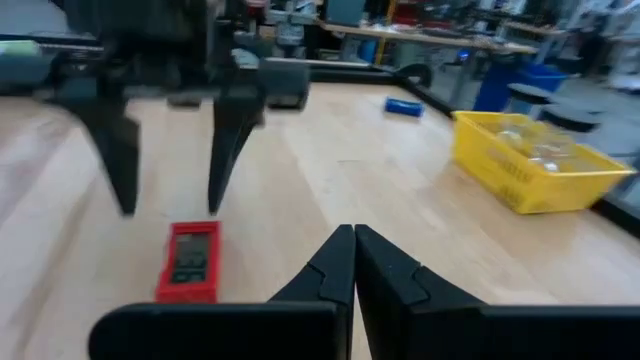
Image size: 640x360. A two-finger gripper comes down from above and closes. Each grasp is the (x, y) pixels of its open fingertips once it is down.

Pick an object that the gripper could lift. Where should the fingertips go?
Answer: [[147, 267], [236, 261]]

